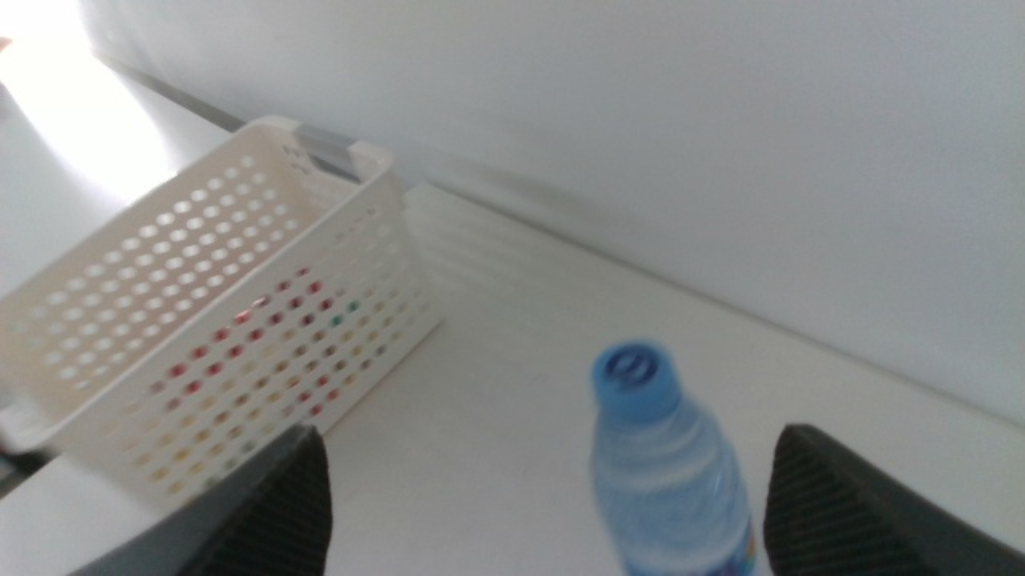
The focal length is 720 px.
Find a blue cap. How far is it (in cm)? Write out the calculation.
Location: (631, 375)
Edges: (596, 396), (674, 370)
Span in the image = sqrt((674 - 596)**2 + (396 - 370)**2) = 82 px
Actual span ~ 3.2 cm
Depth = focal length * actual span / span in the image = 720 * 3.2 / 82 = 28.1 cm
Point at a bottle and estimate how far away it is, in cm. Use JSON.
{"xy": [670, 496], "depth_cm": 27.3}
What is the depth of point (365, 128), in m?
0.71
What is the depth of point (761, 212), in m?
0.41
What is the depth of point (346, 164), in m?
0.51
